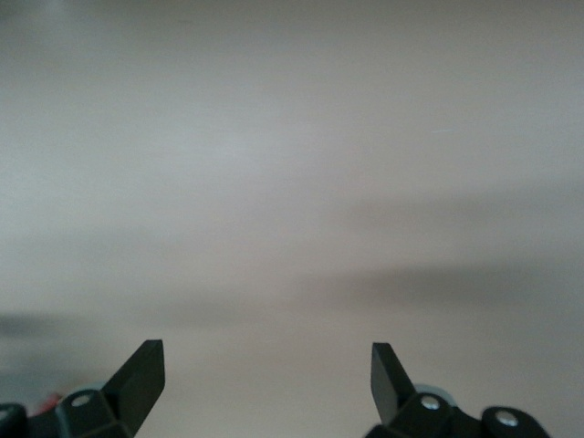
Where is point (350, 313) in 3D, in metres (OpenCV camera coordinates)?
(0.058, 0.095, 0.361)

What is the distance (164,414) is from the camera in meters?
0.421

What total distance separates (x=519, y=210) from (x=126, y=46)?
1.355 feet

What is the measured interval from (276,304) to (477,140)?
25.0 cm

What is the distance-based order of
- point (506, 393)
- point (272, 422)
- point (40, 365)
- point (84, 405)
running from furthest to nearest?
point (40, 365), point (272, 422), point (506, 393), point (84, 405)

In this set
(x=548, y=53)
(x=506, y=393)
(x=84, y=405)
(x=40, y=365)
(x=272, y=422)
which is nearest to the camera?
(x=84, y=405)

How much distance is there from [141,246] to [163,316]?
83 millimetres

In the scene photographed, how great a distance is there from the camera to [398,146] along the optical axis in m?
0.327

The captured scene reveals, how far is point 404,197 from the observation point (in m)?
0.334

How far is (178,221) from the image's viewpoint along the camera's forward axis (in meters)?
0.378

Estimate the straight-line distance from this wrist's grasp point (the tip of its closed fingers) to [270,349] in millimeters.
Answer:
232

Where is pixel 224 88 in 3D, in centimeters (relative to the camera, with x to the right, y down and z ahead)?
(-6.9, -13.0, 34.5)

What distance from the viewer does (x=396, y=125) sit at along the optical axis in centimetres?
32.4

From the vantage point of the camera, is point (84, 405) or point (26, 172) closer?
point (84, 405)

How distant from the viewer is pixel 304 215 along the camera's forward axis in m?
0.353

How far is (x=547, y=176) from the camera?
0.311 metres

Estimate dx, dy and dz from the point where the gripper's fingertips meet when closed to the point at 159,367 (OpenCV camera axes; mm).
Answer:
(-45, 1, -18)

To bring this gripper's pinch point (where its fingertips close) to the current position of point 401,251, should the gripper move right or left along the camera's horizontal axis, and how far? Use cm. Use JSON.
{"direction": "right", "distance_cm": 11.4}

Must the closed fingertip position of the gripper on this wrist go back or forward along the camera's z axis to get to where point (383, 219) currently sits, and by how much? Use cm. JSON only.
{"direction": "forward", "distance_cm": 17.7}

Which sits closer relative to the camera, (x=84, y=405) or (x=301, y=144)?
(x=84, y=405)

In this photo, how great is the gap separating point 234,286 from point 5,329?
0.316 m

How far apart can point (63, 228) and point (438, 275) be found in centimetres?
41.3

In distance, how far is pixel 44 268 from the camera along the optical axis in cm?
41.8

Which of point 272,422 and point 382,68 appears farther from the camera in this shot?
point 272,422

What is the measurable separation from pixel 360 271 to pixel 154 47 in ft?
0.997

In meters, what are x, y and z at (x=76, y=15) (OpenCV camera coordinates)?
(-0.224, -0.211, 0.359)

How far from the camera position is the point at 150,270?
1.293ft
